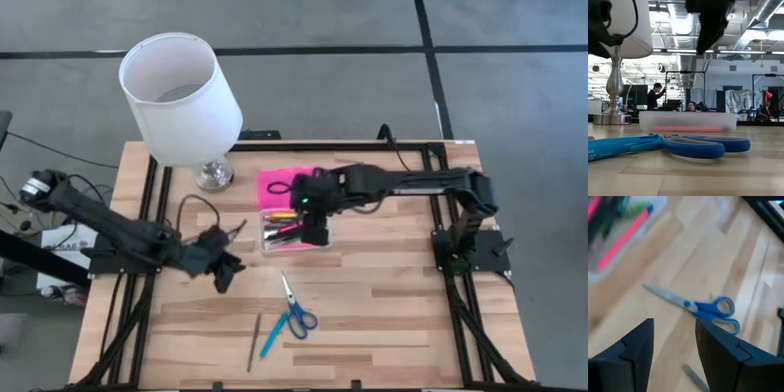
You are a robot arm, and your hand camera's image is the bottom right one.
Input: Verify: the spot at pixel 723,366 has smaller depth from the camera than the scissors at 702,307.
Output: yes
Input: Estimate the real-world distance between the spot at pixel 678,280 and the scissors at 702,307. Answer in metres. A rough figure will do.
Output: ~0.06 metres
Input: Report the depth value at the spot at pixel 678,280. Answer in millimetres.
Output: ~309 millimetres
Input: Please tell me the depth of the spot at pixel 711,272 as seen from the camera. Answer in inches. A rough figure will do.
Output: ~14 inches
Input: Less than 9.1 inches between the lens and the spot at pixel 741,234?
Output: no
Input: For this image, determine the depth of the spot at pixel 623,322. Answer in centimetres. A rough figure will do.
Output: ~23 centimetres
